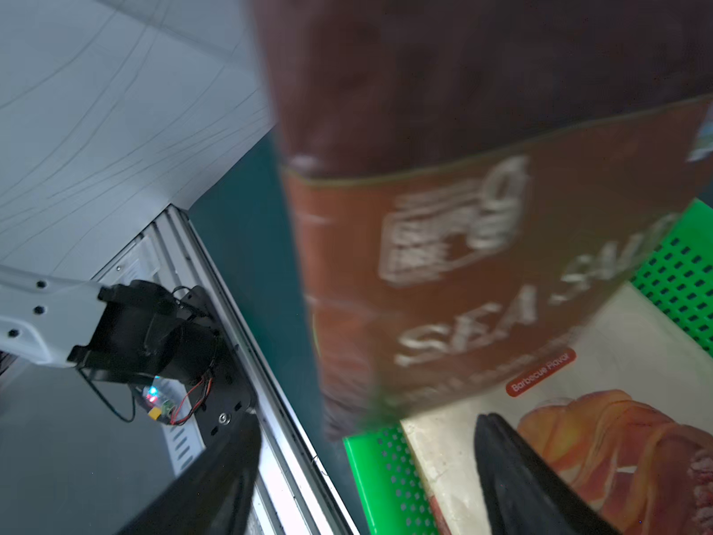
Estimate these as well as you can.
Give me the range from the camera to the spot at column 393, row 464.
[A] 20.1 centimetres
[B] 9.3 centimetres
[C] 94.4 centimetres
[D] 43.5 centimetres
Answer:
A
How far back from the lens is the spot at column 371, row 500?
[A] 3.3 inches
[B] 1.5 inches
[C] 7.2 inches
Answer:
C
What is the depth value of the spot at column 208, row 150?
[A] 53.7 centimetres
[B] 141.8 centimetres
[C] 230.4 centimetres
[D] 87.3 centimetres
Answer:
A
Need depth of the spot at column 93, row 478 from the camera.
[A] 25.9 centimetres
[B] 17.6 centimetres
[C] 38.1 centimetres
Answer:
C
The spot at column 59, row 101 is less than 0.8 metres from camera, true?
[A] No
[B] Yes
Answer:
B
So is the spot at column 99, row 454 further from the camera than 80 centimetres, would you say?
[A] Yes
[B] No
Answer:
B
